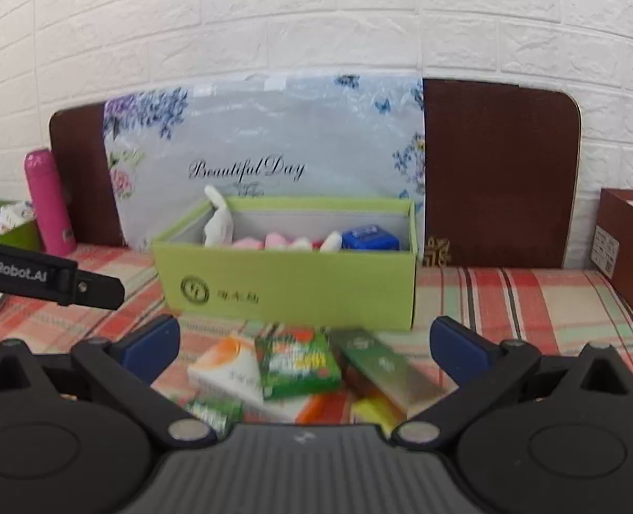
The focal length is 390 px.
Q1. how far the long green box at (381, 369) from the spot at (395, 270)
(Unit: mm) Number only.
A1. 100

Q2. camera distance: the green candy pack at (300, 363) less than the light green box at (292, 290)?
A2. yes

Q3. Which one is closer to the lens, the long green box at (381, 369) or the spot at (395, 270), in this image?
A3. long green box at (381, 369)

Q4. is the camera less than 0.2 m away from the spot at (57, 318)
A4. no

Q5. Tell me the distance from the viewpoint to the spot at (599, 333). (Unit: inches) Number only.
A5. 13.0

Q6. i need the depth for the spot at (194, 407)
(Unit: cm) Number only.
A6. 27.8

